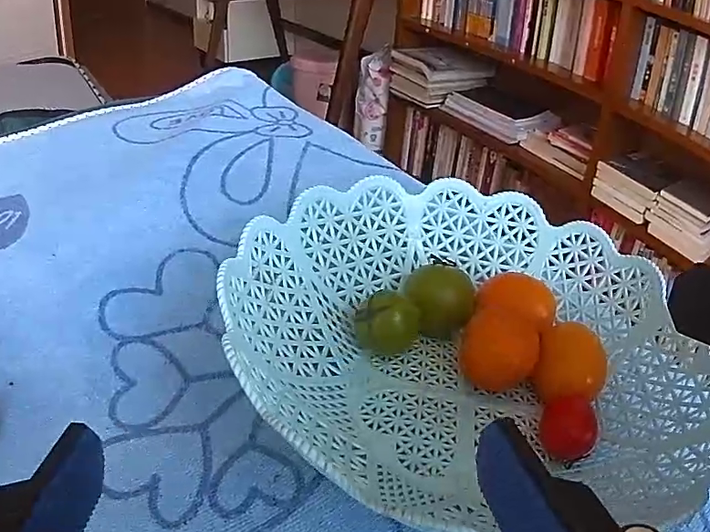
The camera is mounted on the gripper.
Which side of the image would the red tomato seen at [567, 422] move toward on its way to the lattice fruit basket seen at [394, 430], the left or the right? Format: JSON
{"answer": "left"}
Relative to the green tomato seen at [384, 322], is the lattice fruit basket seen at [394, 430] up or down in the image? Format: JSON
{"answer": "down"}
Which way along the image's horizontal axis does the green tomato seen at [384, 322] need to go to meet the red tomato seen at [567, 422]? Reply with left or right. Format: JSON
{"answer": "right"}
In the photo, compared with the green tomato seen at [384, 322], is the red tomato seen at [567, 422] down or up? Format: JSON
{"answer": "down"}
